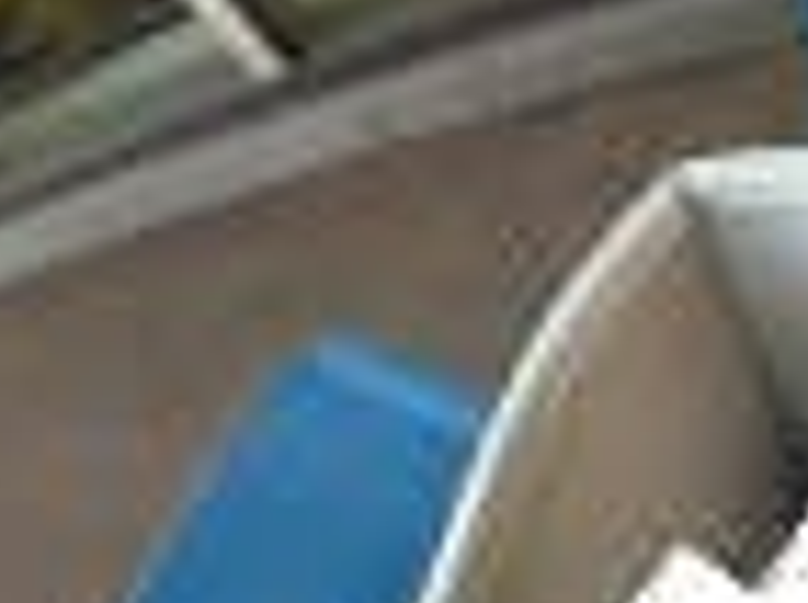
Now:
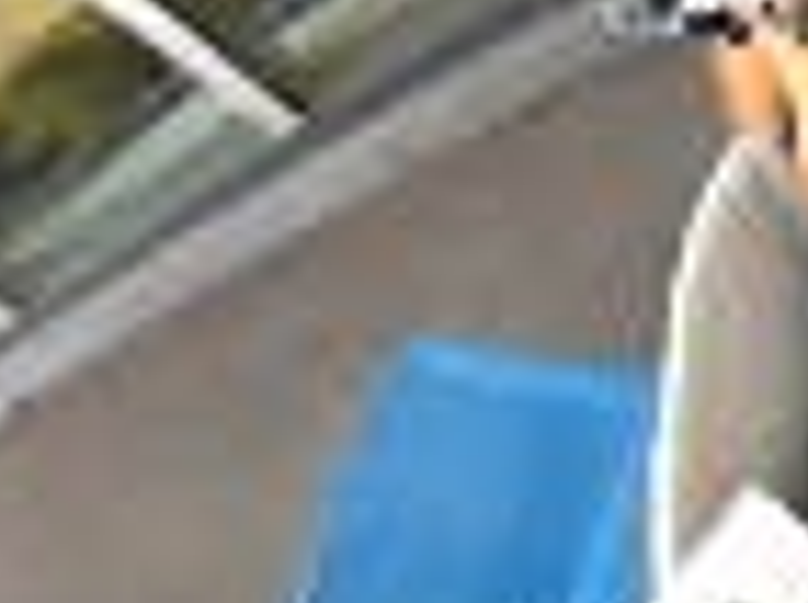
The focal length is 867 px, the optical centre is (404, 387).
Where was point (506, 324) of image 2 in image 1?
[450, 332]
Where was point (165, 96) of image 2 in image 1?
[158, 18]
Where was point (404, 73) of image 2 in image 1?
[405, 44]
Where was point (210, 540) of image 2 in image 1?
[101, 486]
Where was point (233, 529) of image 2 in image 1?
[126, 480]
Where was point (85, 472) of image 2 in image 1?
[0, 385]
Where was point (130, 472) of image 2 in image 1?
[43, 396]
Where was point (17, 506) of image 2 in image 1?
out of view
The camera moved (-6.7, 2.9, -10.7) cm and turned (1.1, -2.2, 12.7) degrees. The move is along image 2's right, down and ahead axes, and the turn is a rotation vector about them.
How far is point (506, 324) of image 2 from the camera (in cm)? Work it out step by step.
In image 1: (450, 332)
Lens distortion: small
Without the rotation = (450, 332) rotated by (-1.1, 2.2, -12.7) degrees = (472, 336)
Shift in x = 472 - 506 = -34 px
Pixels from centre = 472 - 404 = 68 px
Depth = (focal length * move right - pixels from centre * move ahead) / shift = (867 * (-6.7) - 68 * (-10.7)) / (-34) = (-5808.9 - (-727.6)) / (-34) = -5081.3 / (-34) = 149.5 cm
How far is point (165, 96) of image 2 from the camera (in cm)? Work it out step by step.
In image 1: (158, 18)
Lens distortion: too large to triangulate
Depth by eye: about 177.5 cm
